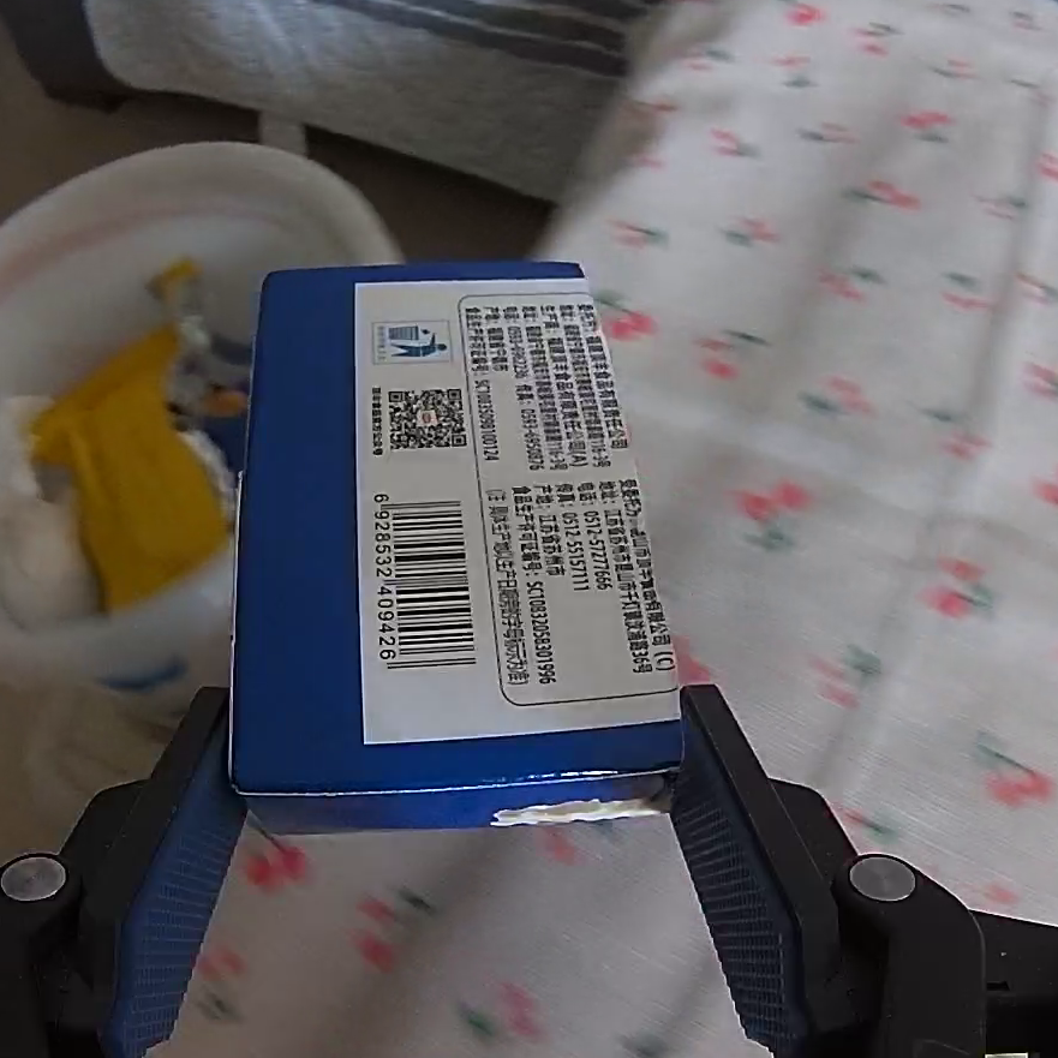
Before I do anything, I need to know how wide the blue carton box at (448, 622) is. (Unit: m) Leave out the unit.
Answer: 0.056
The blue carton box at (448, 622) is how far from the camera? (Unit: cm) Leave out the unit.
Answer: 10.7
